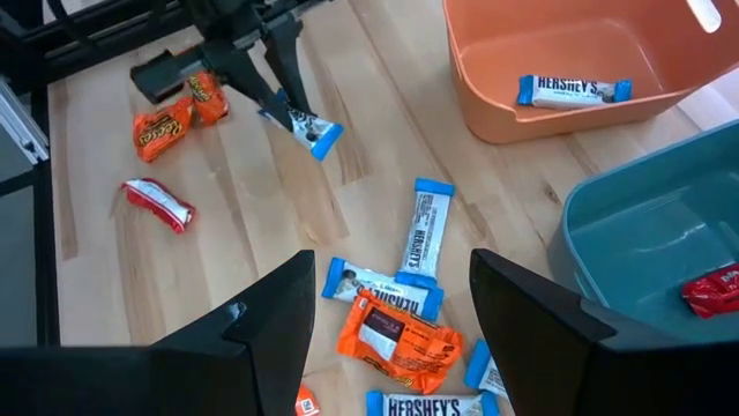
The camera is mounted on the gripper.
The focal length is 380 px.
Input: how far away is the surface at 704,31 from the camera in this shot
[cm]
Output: approximately 29.4 centimeters
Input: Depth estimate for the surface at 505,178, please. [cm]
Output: approximately 32.9 centimeters
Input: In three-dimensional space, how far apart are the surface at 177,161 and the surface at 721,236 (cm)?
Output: approximately 48.3 centimeters
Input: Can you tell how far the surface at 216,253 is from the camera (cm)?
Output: approximately 34.0 centimeters
